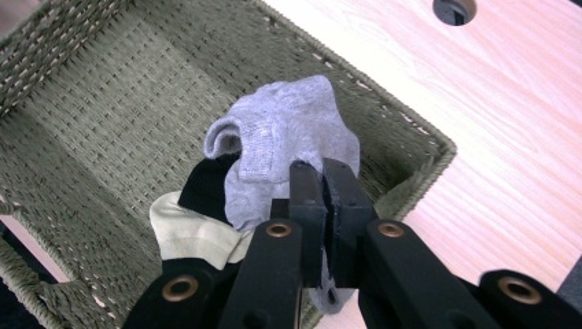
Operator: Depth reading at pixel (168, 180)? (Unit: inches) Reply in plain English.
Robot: Pixel (168, 180) lies at roughly 12.5 inches from the camera.
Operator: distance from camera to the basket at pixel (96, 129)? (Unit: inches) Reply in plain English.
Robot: The basket at pixel (96, 129) is at a depth of 13.0 inches.
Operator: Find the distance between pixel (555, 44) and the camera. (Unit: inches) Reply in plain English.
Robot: Along the camera's viewing axis, pixel (555, 44) is 12.9 inches out.
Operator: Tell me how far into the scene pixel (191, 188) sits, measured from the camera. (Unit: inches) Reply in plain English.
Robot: From the viewpoint of this photo, pixel (191, 188) is 11.4 inches away.
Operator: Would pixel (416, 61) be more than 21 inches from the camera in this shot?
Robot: no
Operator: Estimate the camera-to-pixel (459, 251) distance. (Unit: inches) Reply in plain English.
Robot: Pixel (459, 251) has a depth from the camera of 11.6 inches.
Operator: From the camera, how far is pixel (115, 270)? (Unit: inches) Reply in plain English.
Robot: Pixel (115, 270) sits 11.3 inches from the camera.
